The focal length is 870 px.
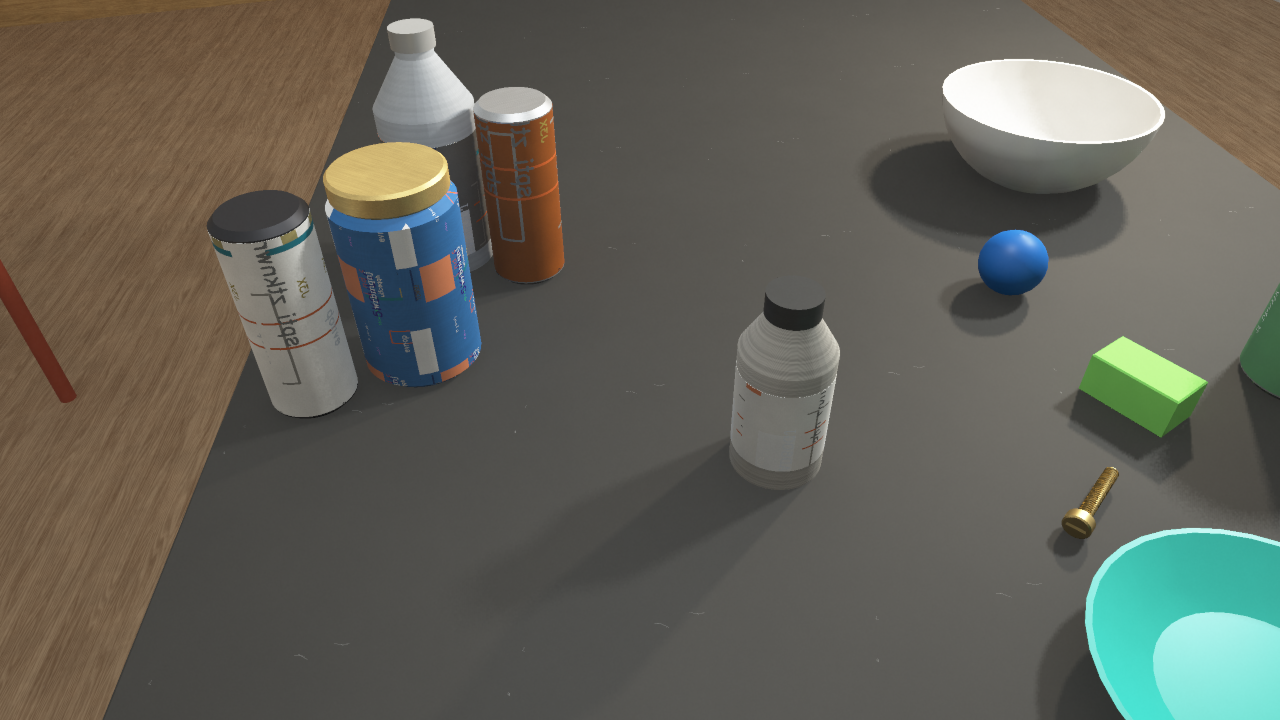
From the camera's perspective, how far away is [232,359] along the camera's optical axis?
172.1 centimetres

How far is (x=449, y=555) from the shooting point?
1.506ft

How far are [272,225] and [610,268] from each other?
0.269 metres

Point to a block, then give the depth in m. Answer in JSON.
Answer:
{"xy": [1142, 386], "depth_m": 0.517}

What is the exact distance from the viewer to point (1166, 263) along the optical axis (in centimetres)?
66.5

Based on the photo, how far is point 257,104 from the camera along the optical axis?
2680 millimetres

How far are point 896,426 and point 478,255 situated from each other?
33.2cm

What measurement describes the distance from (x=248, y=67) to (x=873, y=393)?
9.676ft

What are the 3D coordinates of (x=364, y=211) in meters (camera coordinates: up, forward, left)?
(0.081, 0.478, 0.151)

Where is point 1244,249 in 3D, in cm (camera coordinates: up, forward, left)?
(8.6, 68.0, -47.1)

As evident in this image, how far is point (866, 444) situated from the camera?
1.703 feet

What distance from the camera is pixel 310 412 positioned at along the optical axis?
0.533m

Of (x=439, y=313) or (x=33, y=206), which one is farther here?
(x=33, y=206)

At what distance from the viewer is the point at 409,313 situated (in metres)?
0.519

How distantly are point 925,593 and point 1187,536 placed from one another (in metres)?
0.132

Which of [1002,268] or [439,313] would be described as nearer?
[439,313]

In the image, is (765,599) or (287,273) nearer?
(765,599)

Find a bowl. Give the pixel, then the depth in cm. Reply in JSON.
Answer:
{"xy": [1047, 115], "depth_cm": 80.9}

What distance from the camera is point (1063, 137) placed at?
80.0cm
